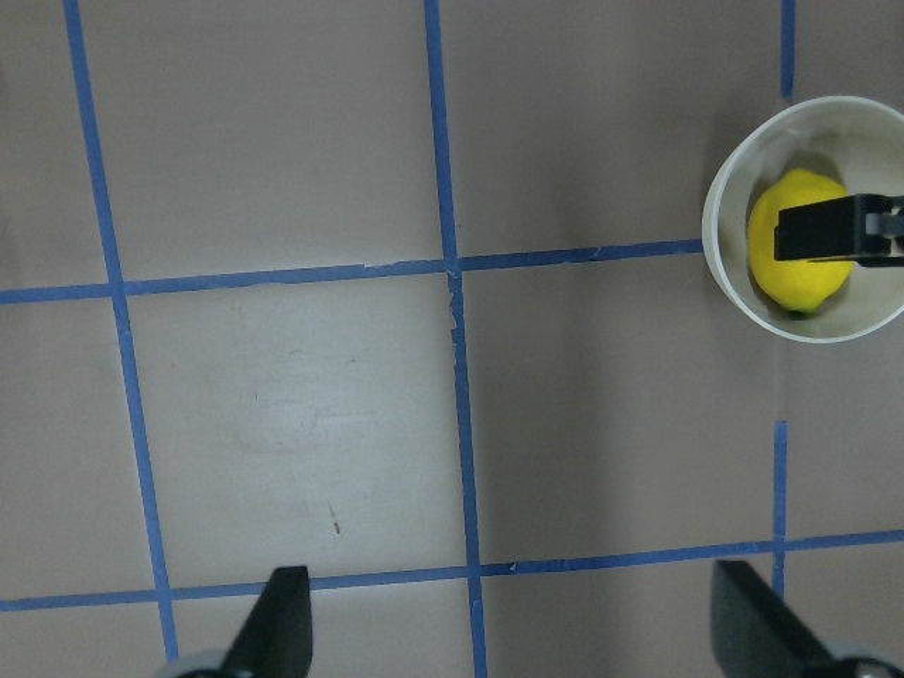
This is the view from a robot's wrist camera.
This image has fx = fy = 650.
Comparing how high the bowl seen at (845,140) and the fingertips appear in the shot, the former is higher.
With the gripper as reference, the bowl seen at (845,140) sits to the right.
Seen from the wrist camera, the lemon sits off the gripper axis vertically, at 6.3 cm up.
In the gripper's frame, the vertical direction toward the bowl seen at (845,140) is up.
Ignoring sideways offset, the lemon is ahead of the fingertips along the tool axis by 27.2 cm.
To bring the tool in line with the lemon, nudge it right.
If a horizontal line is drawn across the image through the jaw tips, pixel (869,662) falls below it.
